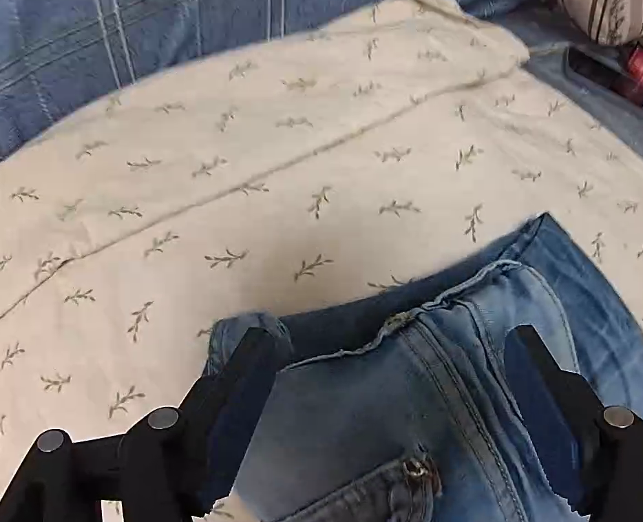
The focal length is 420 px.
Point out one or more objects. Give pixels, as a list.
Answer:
- blue jeans [453, 414]
- cream leaf-print sheet [260, 194]

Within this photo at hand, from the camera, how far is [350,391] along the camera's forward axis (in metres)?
0.192

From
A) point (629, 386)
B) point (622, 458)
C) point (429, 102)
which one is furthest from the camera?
point (429, 102)

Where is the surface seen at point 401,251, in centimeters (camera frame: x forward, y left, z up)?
(27.9, -5.3, 0.6)

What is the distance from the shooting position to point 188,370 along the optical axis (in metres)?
0.231

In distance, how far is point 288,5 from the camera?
0.391 m

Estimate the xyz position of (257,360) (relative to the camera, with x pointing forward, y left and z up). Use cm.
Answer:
(11.1, 1.7, -2.6)

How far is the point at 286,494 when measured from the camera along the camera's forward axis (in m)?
0.175

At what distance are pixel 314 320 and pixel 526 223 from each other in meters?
0.171

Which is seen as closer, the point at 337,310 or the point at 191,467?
the point at 191,467

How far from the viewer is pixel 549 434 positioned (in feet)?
0.272

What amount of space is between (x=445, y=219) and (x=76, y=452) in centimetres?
26.5

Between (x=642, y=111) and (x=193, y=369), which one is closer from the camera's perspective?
(x=193, y=369)

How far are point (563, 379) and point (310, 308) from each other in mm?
175

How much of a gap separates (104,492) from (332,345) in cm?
15.7

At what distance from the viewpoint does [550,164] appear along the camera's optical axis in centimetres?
31.4

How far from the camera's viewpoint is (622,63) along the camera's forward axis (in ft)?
1.384

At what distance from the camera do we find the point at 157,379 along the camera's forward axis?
22.7 cm
